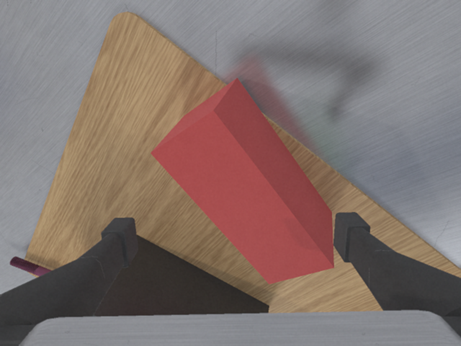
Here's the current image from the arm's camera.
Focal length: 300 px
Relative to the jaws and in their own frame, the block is 0.009 metres to the right, 0.016 metres up and 0.025 metres forward.
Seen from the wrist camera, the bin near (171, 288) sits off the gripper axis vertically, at 0.114 metres down.
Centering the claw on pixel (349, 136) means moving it 0.076 metres to the right and 0.038 metres up.
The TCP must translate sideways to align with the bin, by 0.058 metres to the left.
